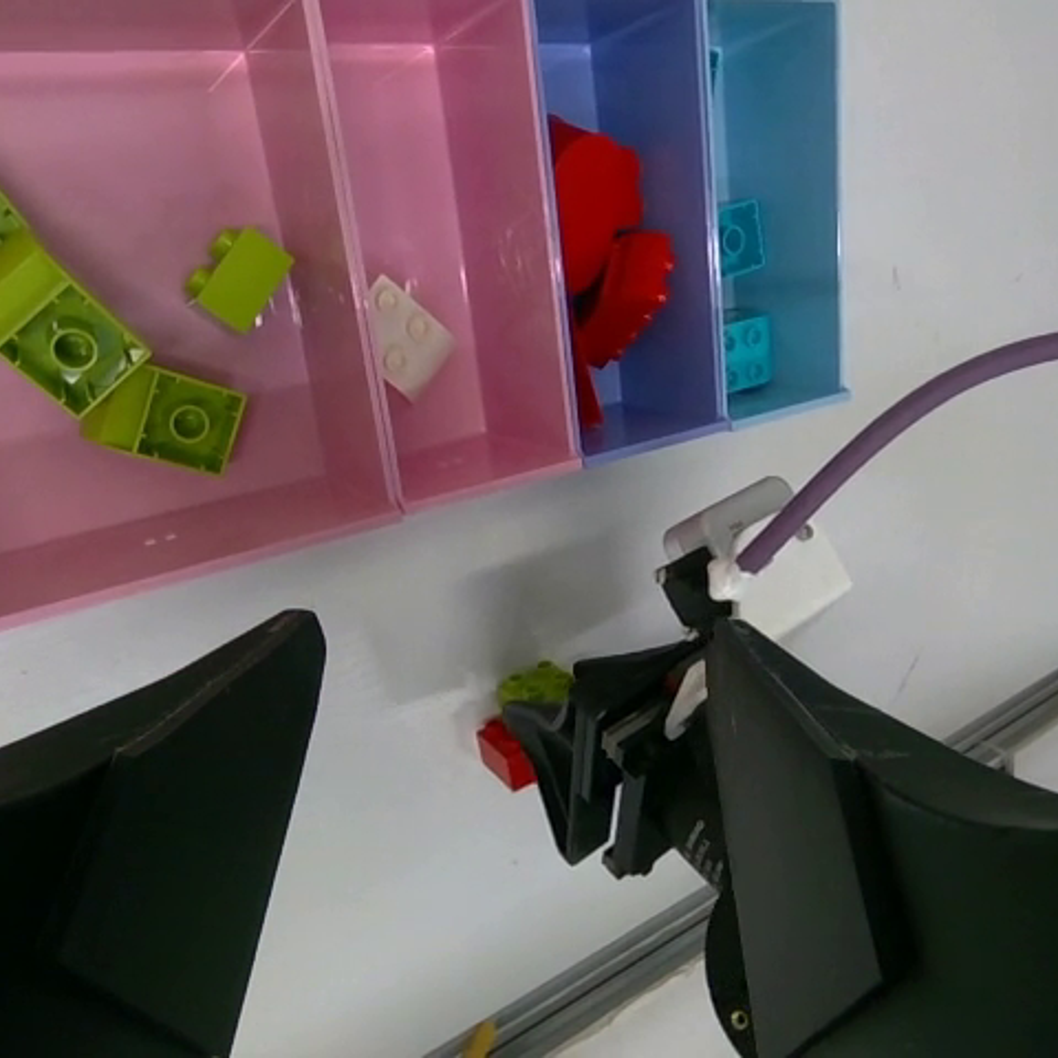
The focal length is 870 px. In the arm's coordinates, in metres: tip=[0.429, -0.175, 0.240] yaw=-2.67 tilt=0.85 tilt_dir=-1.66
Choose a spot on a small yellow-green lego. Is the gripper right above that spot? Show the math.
Small yellow-green lego: pixel (236, 287)
Spot straight below the gripper: (229, 485)
Offset right in the image ≈ 0.000 m
Offset up in the image ≈ 0.072 m
Image right, in the arm's axes = (cos(yaw), sin(yaw)) = (cos(-2.67), sin(-2.67)) = (-0.891, -0.454)
Image up, in the arm's axes = (-sin(yaw), cos(yaw)) = (0.454, -0.891)
Move = offset right · image right + offset up · image up = 0.000 · (-0.891, -0.454) + 0.072 · (0.454, -0.891) = (0.033, -0.064) m
Target = tip + move = (0.429, -0.175) + (0.033, -0.064) = (0.462, -0.239) m
Length of the move = √(0.033² + (-0.064)²) = 0.072 m
Lined up (within 0.02 m)? 0.072 ≥ 0.02, so no
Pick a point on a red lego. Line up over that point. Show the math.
Red lego: pixel (501, 750)
Spot straight below the gripper: (229, 485)
Offset right in the image ≈ 0.111 m
Offset up in the image ≈ -0.130 m
Image right, in the arm's axes = (cos(yaw), sin(yaw)) = (cos(-2.67), sin(-2.67)) = (-0.891, -0.454)
Image up, in the arm's axes = (-sin(yaw), cos(yaw)) = (0.454, -0.891)
Move = offset right · image right + offset up · image up = 0.111 · (-0.891, -0.454) + (-0.130) · (0.454, -0.891) = (-0.158, 0.065) m
Target = tip + move = (0.429, -0.175) + (-0.158, 0.065) = (0.271, -0.110) m
Length of the move = √((-0.158)² + 0.065²) = 0.171 m
Lined up to begin with (within 0.02 m)? 0.171 ≥ 0.02, so no
